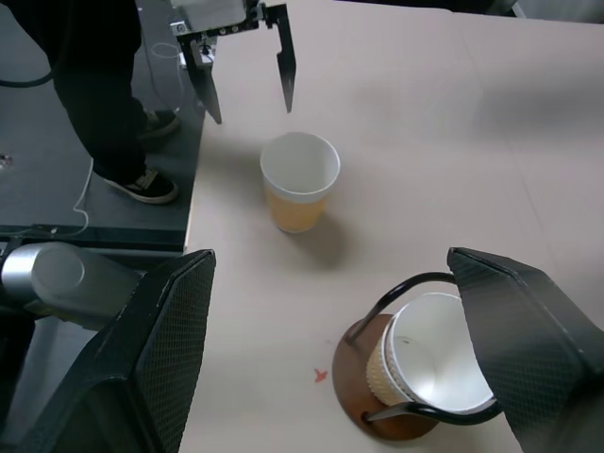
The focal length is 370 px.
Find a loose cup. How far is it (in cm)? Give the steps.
Pixel: (298, 180)
Edges: (293, 132), (313, 227)
Span in pixels = sqrt((313 - 293)**2 + (227 - 132)**2) = 97 px
Actual span ~ 9.4 cm
Depth = focal length * actual span / span in pixels = 370 * 9.4 / 97 = 35.9 cm
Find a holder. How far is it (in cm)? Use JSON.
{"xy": [358, 377], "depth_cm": 31.4}
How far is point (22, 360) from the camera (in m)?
0.411
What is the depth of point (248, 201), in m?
0.394
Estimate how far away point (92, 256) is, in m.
0.443
